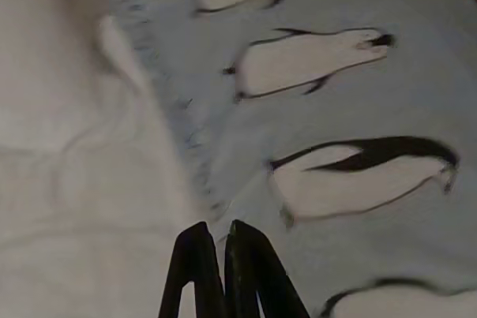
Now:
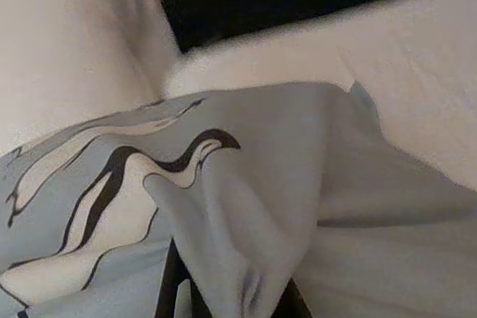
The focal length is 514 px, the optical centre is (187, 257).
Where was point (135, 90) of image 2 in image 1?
[69, 26]
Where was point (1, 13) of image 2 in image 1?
out of view
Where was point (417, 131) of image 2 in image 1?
hidden
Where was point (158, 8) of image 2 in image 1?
out of view
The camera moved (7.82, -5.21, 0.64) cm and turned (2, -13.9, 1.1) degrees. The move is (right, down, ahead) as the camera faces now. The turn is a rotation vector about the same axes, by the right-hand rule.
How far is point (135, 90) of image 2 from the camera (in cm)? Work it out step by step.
Same point in image 1: (69, 26)
Lens distortion: small
With the camera's turn undone = (69, 26) rotated by (-2, 13.9, -1.1) degrees = (192, 54)
Disparity in x = 192 - 135 = 57 px
Pixels from centre = 192 - 187 = 5 px
Depth = (focal length * move right - pixels from centre * move ahead) / disparity = (514 * 7.82 - 5 * 0.64) / 57 = (4019.48 - 3.2) / 57 = 4016.28 / 57 = 70.5 cm
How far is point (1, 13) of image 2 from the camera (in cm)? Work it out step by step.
Same point in image 1: out of view, so can't triangulate
Estimated depth ≈ 66.2 cm
